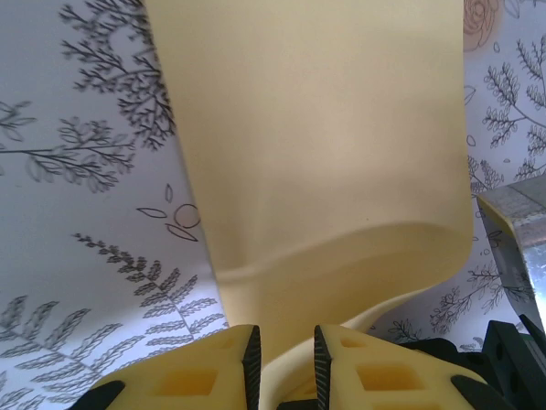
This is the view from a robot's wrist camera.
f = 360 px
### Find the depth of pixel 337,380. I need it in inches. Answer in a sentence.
The range from the camera to pixel 337,380 is 2.6 in.

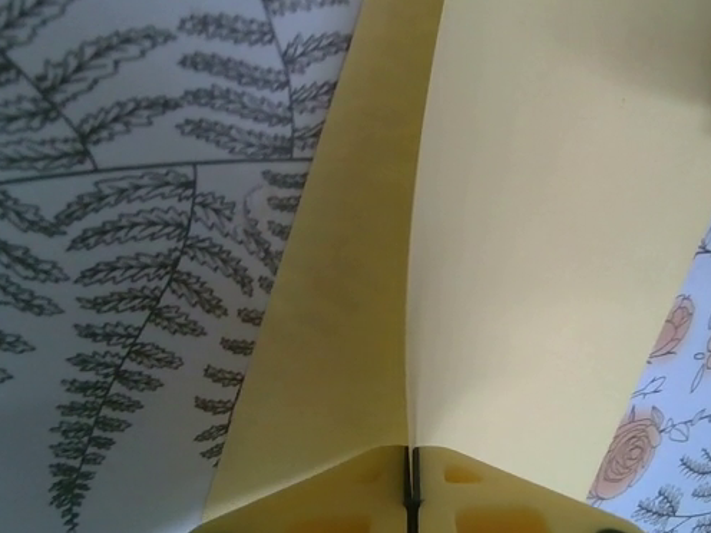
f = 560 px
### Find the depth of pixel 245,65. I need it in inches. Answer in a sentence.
The range from the camera to pixel 245,65 is 2.9 in.

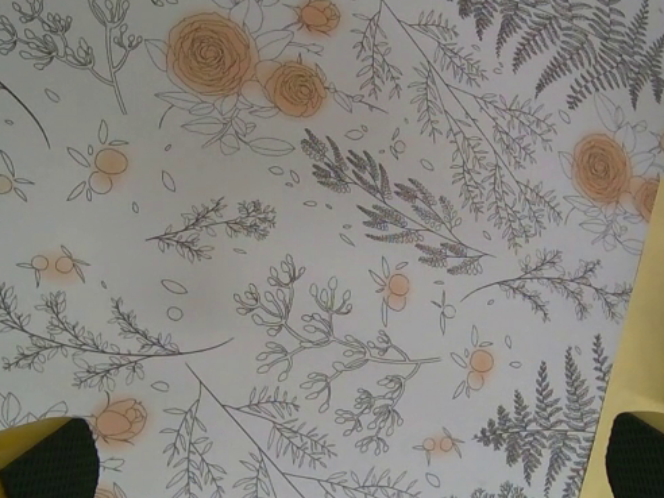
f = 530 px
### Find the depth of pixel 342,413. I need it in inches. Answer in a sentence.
The range from the camera to pixel 342,413 is 9.4 in.

